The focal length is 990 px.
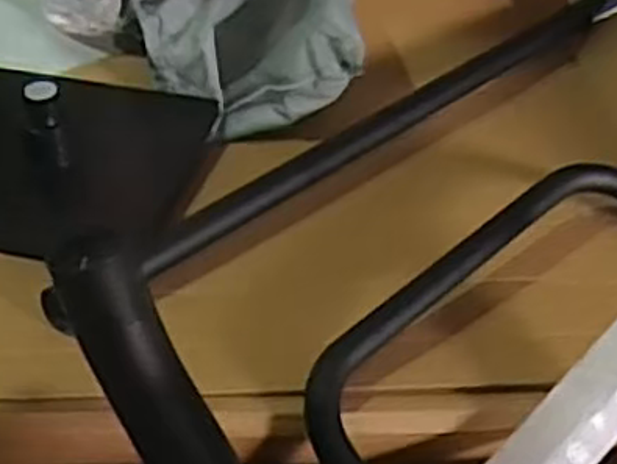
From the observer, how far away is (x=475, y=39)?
910mm

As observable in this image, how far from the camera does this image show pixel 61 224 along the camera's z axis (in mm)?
716

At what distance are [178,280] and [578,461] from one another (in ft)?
0.873

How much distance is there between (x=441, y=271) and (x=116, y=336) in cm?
37.6

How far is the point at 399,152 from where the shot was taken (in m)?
0.761

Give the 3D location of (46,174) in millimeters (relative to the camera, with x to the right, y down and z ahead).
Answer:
(-191, -42, 715)

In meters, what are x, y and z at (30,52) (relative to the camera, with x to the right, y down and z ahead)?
(-0.247, -0.160, 0.876)

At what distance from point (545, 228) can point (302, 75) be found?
20.9cm

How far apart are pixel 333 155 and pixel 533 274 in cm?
16.5

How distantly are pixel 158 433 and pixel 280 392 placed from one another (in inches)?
11.55

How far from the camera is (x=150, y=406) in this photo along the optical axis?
0.259 metres

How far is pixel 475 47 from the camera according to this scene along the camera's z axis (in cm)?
91.0

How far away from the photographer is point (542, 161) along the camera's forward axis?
0.790m

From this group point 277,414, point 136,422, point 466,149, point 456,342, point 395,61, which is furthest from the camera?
point 395,61

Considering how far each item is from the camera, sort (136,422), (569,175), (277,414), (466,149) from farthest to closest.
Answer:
1. (466,149)
2. (569,175)
3. (277,414)
4. (136,422)

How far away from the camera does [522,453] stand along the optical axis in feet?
1.745

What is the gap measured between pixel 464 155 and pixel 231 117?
182mm

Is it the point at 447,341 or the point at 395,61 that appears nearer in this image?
the point at 447,341

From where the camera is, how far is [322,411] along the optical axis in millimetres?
535

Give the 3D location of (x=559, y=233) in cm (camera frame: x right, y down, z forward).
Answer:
(16.9, 0.2, 69.4)

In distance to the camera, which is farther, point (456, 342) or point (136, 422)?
point (456, 342)

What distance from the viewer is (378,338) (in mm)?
579

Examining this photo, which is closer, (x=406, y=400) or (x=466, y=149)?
(x=406, y=400)
